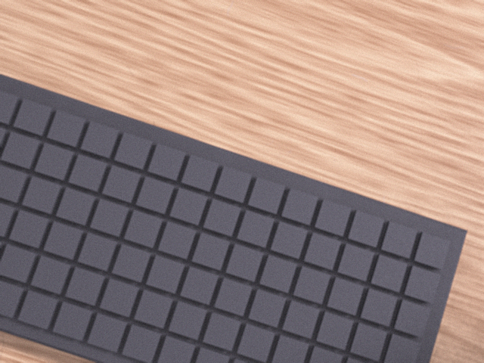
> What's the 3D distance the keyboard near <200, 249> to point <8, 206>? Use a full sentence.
The distance of the keyboard near <200, 249> from point <8, 206> is about 0.104 meters.
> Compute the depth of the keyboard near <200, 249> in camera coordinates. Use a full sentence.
The range from the camera to the keyboard near <200, 249> is 0.300 meters.
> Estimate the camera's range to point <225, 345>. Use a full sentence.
The range from the camera to point <225, 345> is 0.296 meters.
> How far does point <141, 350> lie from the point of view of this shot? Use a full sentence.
The photo places point <141, 350> at a depth of 0.294 meters.
